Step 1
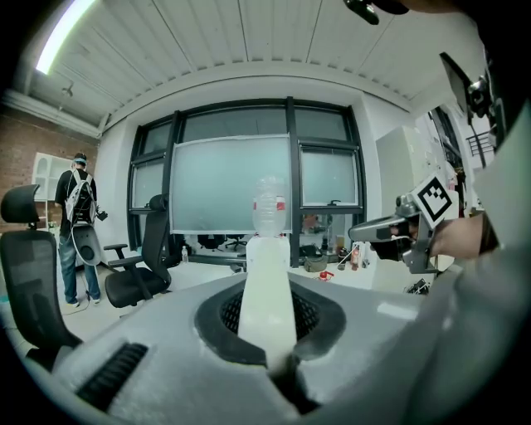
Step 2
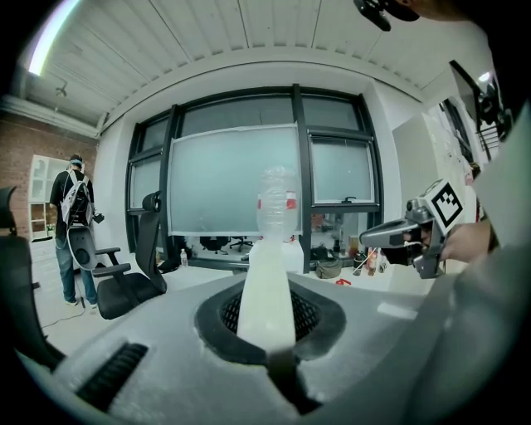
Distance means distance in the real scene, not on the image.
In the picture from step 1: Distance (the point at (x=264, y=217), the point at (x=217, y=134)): 4.8ft
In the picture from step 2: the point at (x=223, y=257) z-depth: 4.8ft
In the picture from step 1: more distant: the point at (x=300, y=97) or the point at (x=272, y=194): The point at (x=300, y=97)
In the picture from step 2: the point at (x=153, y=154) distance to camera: 4.3ft
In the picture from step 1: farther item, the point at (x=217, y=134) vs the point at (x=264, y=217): The point at (x=217, y=134)
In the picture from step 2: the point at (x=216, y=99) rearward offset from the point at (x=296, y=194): 1.9ft
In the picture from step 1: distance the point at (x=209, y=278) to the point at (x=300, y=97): 8.3ft
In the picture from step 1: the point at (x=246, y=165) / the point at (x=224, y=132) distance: 2.0ft
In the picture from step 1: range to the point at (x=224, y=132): 5.0ft
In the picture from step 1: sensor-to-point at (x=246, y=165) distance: 4.9ft
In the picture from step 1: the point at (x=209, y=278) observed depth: 3.7ft
